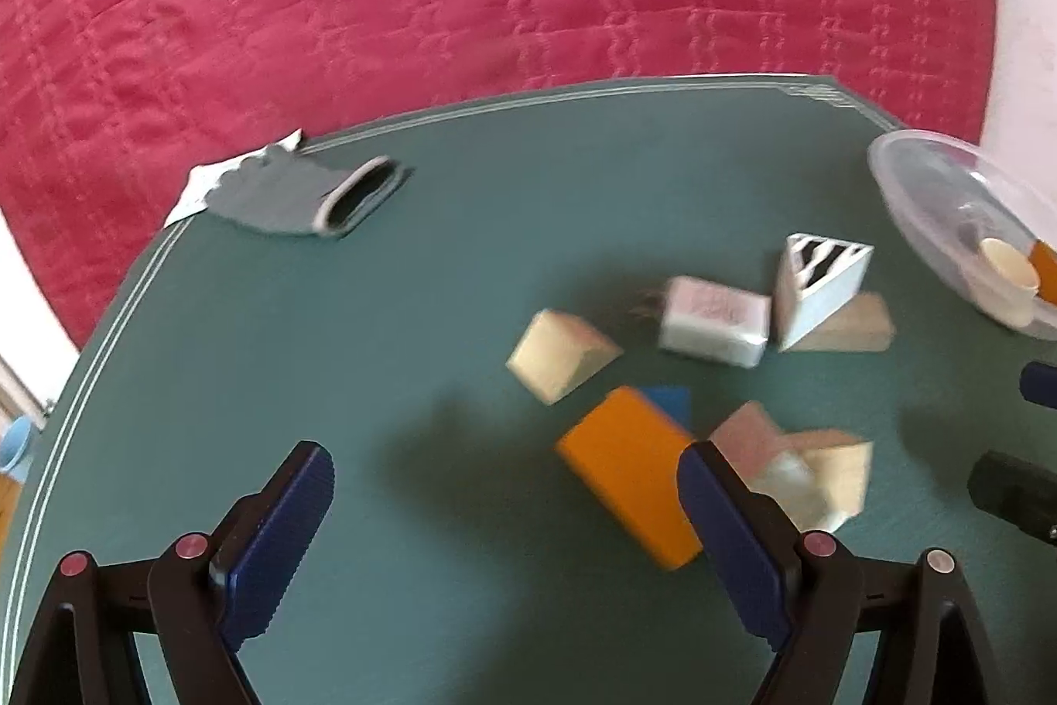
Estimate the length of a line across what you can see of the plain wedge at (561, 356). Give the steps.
Actual span ≈ 3.4 cm
Endpoints: (529, 324), (586, 381)
Span in pixels = √((586 - 529)² + (381 - 324)²) = 81 px
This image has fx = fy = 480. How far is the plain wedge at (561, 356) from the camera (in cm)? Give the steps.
Depth = focal length × actual span / span in pixels = 480 × 3.4 / 81 = 20.1 cm
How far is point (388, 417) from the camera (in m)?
0.194
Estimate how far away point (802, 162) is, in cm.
30.0
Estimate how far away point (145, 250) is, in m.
0.356
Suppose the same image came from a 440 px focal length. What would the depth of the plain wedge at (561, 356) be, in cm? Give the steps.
Depth = focal length × actual span / span in pixels = 440 × 3.4 / 81 = 18.5 cm
